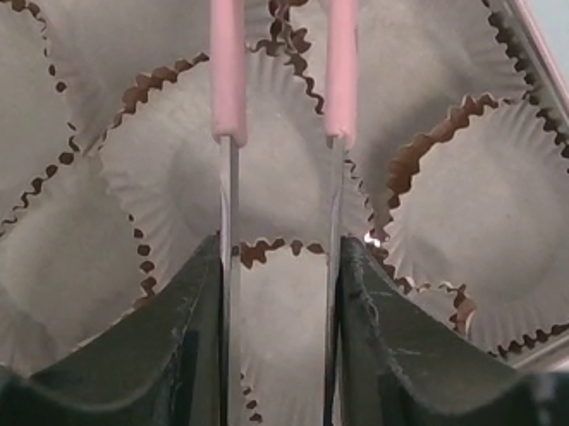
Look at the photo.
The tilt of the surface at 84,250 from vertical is 78°.
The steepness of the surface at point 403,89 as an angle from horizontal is 8°.
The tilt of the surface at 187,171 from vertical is 83°.
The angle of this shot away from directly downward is 13°.
